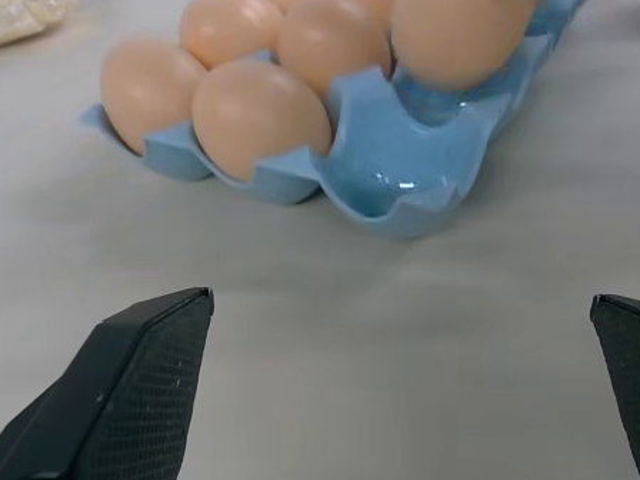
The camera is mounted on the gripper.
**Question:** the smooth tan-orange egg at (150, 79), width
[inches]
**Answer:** about 1.3in

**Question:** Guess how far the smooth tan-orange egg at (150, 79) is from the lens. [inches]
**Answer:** about 7.0in

